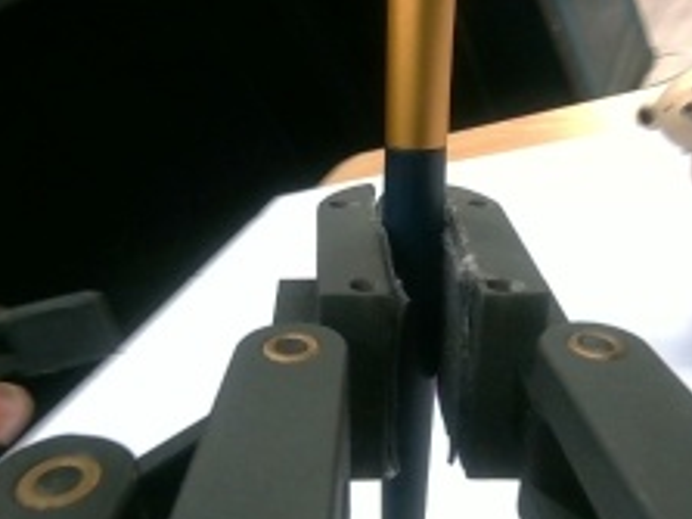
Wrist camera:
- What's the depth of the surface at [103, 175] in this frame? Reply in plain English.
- That's 1.23 metres.
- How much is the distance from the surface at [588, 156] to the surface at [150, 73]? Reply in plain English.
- approx 1.09 metres
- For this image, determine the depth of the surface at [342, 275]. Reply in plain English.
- Depth: 0.09 metres.
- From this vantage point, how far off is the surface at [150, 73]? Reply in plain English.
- The depth is 1.32 metres.
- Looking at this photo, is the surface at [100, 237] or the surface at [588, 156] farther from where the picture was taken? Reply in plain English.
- I'd go with the surface at [100, 237].
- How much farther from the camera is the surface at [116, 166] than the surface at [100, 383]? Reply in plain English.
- The surface at [116, 166] is farther by 0.74 metres.
